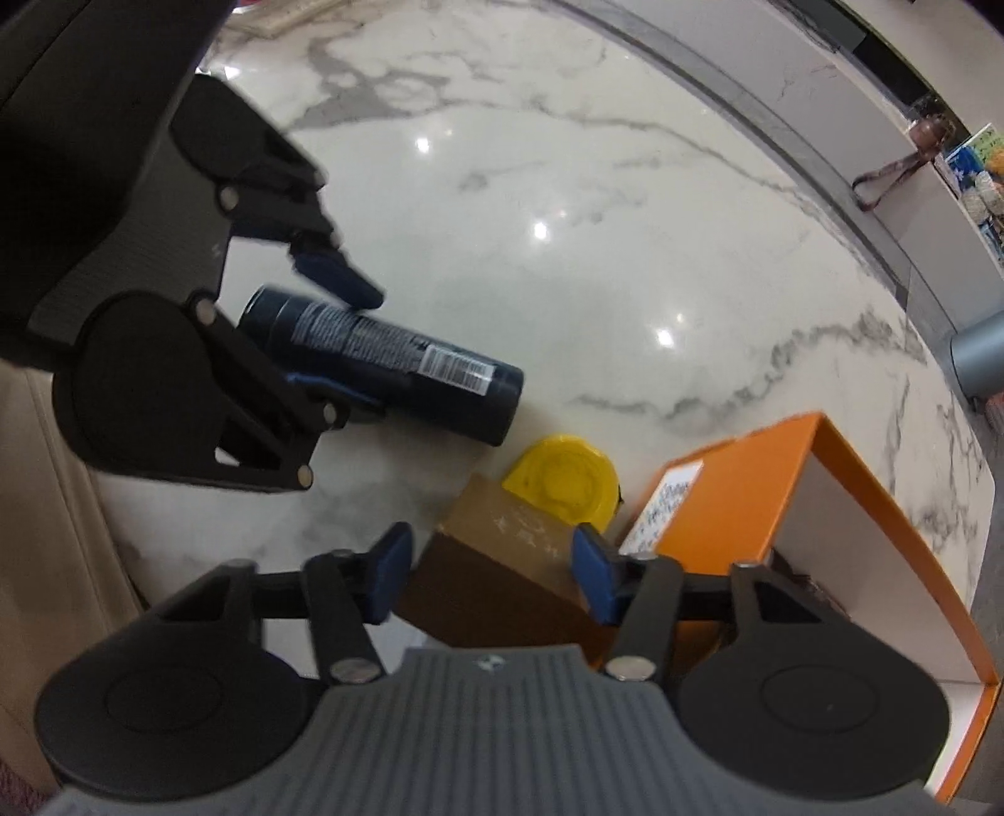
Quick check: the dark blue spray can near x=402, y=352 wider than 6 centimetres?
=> No.
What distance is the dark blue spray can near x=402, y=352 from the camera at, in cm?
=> 19.3 centimetres.
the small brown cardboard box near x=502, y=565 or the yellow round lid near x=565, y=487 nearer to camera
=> The small brown cardboard box.
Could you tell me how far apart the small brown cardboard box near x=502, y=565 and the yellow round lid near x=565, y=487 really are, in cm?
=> 8.1 centimetres.
